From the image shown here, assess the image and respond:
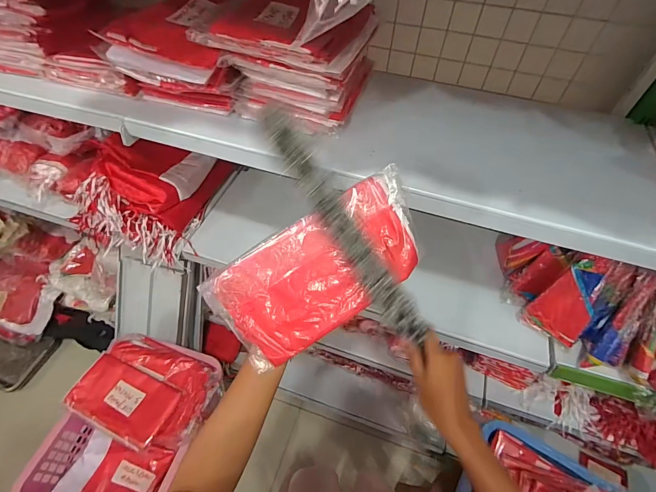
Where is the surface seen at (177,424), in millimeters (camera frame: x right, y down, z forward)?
(-339, 403, 772)

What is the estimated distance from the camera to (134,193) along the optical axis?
82.0cm

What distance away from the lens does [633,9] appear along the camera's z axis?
0.543m

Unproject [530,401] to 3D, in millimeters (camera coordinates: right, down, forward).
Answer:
(553, 423, 936)

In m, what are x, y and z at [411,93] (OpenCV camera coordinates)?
(0.168, -0.307, 0.689)

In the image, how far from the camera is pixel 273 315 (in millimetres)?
424

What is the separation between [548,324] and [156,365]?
899 mm

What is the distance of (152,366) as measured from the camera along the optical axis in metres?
0.844

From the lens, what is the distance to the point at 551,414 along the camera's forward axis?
93.2 centimetres

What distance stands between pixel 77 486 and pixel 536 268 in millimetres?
1123

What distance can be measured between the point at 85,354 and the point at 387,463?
4.392ft

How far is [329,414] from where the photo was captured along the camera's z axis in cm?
130.7

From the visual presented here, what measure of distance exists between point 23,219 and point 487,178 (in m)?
1.384

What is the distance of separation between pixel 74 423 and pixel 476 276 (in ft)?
3.385

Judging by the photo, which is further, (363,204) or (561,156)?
(561,156)

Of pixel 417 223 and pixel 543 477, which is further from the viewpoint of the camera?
pixel 417 223

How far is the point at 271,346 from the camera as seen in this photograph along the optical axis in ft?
1.403

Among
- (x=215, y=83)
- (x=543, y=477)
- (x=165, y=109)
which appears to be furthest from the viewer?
(x=165, y=109)

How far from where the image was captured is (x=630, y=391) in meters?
0.638

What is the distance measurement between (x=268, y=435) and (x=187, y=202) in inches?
36.43

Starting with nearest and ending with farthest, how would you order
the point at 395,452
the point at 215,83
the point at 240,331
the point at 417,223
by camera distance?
the point at 240,331, the point at 215,83, the point at 417,223, the point at 395,452

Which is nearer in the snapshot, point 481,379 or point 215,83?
point 215,83

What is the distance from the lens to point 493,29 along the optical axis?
0.628 meters
